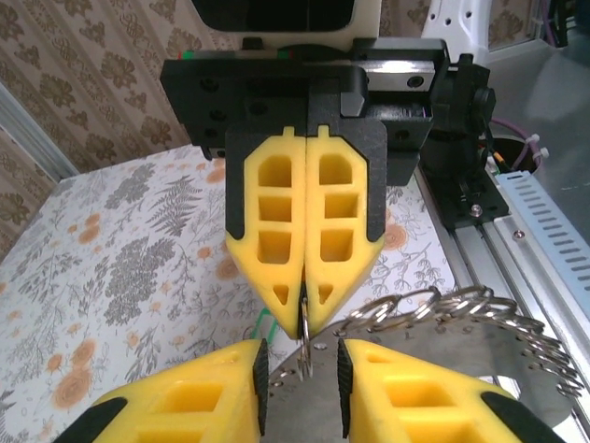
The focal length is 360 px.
Let me know the depth of the surface at (353,177). (in cm) Just the number.
11.5
Kindly provide the distance between the surface at (353,177) and the surface at (19,395). (in cm) Just the number.
50.6
What's the camera-distance offset of the surface at (19,395) beyond the surface at (241,116) in cm? Just the number.
28.2
Nearer to camera: the surface at (108,306), or the surface at (252,426)?
surface at (252,426)
What is the distance between the camera and the surface at (496,189) in cm? Just the number.
42.2
